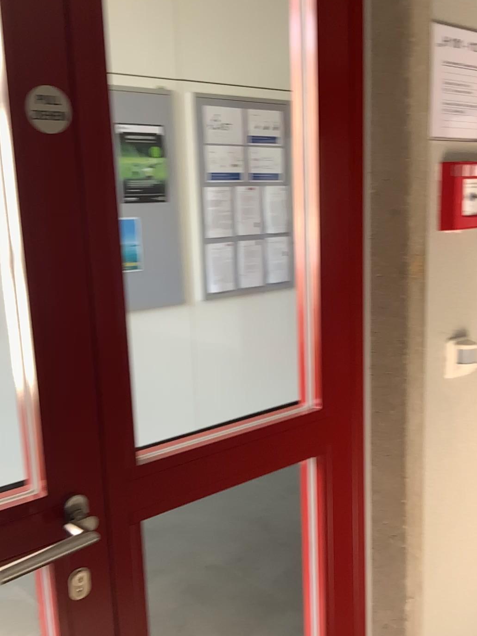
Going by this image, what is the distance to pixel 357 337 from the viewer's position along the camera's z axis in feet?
4.78

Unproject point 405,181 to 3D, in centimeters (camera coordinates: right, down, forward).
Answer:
(31, -25, 138)

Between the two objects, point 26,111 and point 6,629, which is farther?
point 6,629

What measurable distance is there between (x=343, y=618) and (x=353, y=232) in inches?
31.3

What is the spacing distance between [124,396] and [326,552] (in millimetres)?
607

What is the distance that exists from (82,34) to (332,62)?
0.50m

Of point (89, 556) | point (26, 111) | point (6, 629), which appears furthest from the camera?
point (6, 629)

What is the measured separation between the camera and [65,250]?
102 cm

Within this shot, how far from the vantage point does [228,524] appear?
134 inches

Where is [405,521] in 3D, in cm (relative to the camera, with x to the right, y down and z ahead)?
(34, 42, 150)

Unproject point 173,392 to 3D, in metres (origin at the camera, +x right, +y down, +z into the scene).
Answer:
(-0.40, 0.46, 4.54)

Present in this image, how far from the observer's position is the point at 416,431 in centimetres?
148

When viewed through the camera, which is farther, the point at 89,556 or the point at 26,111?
the point at 89,556

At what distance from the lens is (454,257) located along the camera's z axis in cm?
156

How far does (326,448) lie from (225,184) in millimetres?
3378

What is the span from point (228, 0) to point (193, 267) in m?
1.60

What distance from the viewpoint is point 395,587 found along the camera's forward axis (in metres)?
1.52

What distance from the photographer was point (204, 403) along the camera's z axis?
15.5 ft

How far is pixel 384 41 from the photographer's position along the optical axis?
4.42 ft

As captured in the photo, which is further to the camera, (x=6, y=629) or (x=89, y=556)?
(x=6, y=629)

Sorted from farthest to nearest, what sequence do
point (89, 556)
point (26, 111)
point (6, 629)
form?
point (6, 629) > point (89, 556) > point (26, 111)

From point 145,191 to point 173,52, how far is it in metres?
0.80

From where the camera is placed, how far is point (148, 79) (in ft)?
13.8
